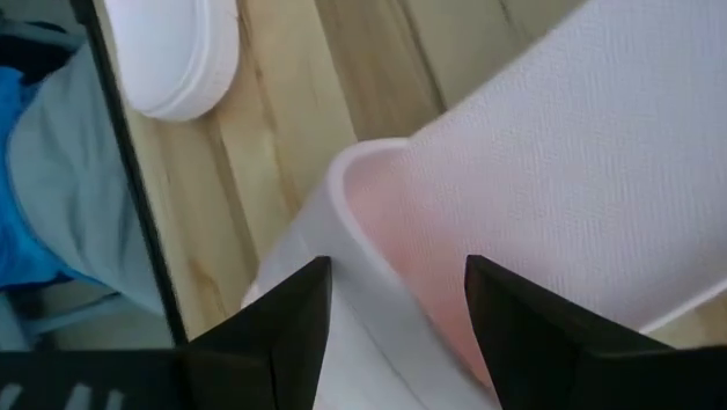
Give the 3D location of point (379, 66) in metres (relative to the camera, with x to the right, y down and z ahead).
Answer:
(0.007, -0.061, 0.166)

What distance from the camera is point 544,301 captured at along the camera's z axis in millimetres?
75

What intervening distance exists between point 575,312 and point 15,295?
0.854 meters

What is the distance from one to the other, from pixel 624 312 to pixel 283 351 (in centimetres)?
11.0

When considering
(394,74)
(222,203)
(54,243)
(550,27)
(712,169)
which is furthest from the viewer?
(54,243)

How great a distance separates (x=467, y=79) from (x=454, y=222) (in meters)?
0.057

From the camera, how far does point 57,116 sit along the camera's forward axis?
1.996ft

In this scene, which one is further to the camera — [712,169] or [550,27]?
[550,27]

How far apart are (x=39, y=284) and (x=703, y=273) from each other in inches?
34.46

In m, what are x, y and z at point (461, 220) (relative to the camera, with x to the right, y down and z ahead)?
(0.036, 0.006, 0.137)

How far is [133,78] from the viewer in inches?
8.28

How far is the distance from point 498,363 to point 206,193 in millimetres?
208

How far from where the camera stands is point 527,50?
13.2 centimetres

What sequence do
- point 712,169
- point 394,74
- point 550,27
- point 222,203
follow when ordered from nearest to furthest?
point 712,169
point 550,27
point 394,74
point 222,203

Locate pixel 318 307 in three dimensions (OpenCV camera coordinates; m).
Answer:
(-0.010, 0.024, 0.086)

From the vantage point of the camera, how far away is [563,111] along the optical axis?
0.410ft

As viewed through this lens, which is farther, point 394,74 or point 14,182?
point 14,182

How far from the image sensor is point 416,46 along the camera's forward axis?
15.6 cm

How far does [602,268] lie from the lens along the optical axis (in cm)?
11.6

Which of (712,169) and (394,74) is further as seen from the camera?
(394,74)

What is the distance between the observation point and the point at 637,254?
0.112 meters

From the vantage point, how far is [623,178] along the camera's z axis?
115 mm

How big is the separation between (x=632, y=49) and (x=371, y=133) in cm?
10.0
